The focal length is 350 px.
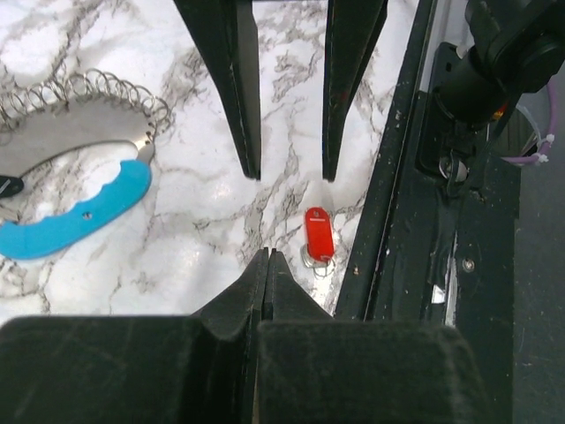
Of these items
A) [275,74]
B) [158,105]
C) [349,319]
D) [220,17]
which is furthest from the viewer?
[275,74]

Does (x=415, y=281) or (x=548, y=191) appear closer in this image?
(x=415, y=281)

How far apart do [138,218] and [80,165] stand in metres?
0.067

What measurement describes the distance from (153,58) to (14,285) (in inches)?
9.16

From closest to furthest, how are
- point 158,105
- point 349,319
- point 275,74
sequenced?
point 349,319 < point 158,105 < point 275,74

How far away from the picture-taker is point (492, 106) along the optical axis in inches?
13.25

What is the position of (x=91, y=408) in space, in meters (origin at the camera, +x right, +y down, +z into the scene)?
(-0.016, 0.016, 0.029)

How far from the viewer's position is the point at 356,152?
1.109 ft

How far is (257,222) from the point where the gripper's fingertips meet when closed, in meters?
0.141

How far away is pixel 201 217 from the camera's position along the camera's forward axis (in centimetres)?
28.0

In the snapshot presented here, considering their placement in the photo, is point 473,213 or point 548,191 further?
point 548,191

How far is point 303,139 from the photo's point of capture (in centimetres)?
33.1

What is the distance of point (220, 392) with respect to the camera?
0.053m

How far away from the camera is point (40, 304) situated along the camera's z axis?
0.765ft

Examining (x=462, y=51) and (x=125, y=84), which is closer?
(x=125, y=84)

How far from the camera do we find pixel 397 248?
0.306m

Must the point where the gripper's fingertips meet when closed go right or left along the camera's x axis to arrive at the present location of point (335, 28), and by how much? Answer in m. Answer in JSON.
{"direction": "right", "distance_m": 0.021}

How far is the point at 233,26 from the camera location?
10.9 centimetres

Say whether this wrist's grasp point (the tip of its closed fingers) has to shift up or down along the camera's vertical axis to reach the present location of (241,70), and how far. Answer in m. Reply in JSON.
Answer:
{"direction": "up", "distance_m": 0.069}

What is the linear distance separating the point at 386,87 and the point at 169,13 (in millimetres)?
247

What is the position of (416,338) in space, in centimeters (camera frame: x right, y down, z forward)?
(1.2, 1.2, 3.2)

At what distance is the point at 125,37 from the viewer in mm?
340

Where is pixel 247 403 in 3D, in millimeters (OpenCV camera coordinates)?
(-7, 36, 66)

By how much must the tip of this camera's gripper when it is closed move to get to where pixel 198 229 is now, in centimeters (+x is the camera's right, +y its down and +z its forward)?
(-6.3, -0.8, 12.7)

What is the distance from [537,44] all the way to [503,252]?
0.575 ft

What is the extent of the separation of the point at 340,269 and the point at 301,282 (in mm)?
35

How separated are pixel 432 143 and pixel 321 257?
0.176 m
